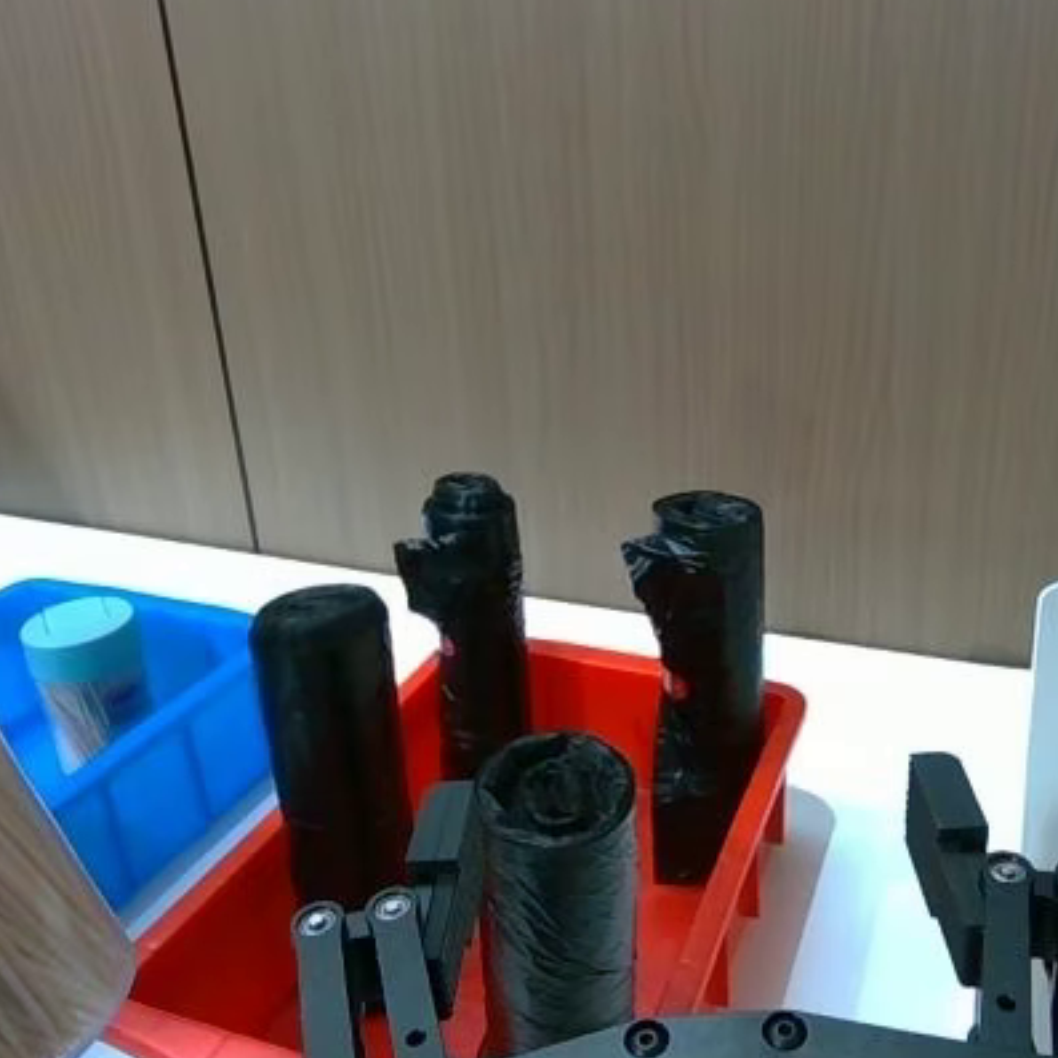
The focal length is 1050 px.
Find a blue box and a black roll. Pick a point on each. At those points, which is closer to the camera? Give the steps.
Blue box: pixel (131, 808), depth ~ 43.6 cm
Black roll: pixel (321, 640), depth ~ 33.4 cm
Comparison: 33.4 < 43.6
Answer: black roll
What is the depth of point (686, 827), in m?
0.432
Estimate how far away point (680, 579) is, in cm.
40.8
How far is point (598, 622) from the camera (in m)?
0.668
